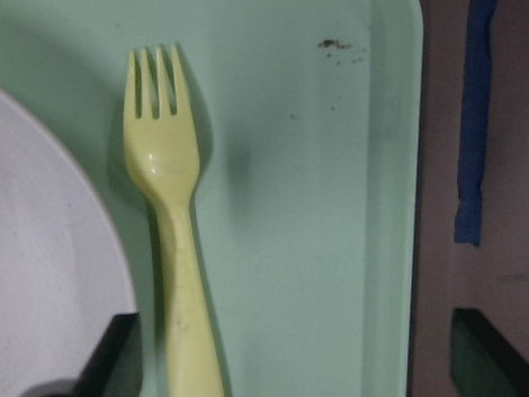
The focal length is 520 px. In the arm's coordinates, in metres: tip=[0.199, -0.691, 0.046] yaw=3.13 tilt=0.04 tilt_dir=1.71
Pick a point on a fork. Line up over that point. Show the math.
Fork: pixel (160, 138)
Where the gripper would land: (285, 274)
Gap right in the picture: about -0.045 m
Gap up in the picture: about 0.055 m
Picture right, in the arm's axes = (cos(yaw), sin(yaw)) = (cos(3.13), sin(3.13)) = (-1.000, 0.012)
Picture up, in the arm's axes = (-sin(yaw), cos(yaw)) = (-0.012, -1.000)
Move = gap right * picture right + gap up * picture up = -0.045 * (-1.000, 0.012) + 0.055 * (-0.012, -1.000) = (0.044, -0.056) m
Target = tip + move = (0.199, -0.691) + (0.044, -0.056) = (0.243, -0.747) m
Length of the move = sqrt(0.044^2 + (-0.056)^2) = 0.071 m
Lined up before the move (within 0.02 m)? 0.071 >= 0.02, so no
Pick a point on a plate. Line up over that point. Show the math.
Plate: pixel (10, 277)
Where the gripper would land: (285, 274)
Gap right in the picture: about -0.105 m
Gap up in the picture: about 0.002 m
Picture right, in the arm's axes = (cos(yaw), sin(yaw)) = (cos(3.13), sin(3.13)) = (-1.000, 0.012)
Picture up, in the arm's axes = (-sin(yaw), cos(yaw)) = (-0.012, -1.000)
Move = gap right * picture right + gap up * picture up = -0.105 * (-1.000, 0.012) + 0.002 * (-0.012, -1.000) = (0.105, -0.003) m
Target = tip + move = (0.199, -0.691) + (0.105, -0.003) = (0.304, -0.694) m
Length of the move = sqrt(0.105^2 + (-0.003)^2) = 0.105 m
Lined up before the move (within 0.02 m)? 0.105 >= 0.02, so no
